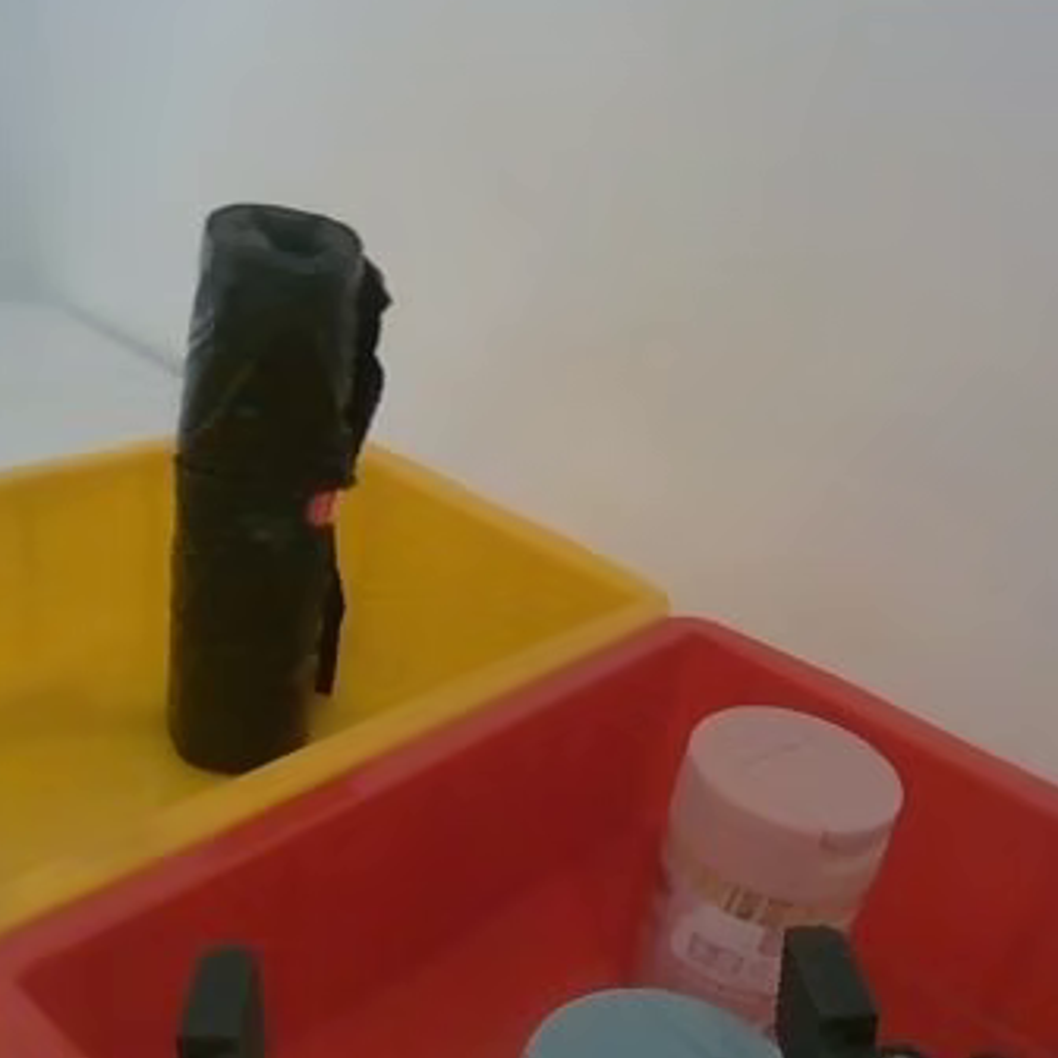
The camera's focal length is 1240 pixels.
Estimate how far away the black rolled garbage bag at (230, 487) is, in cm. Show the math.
Actual size ~ 4.4 cm
Opposite edges: (175, 482), (334, 499)
Apparent size = sqrt((334 - 175)**2 + (499 - 482)**2) = 160 px
Distance from the camera = focal length * actual size / apparent size = 1240 * 4.4 / 160 = 34.1 cm
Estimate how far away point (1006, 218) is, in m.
0.354
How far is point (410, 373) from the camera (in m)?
0.557
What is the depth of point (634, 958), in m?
0.318
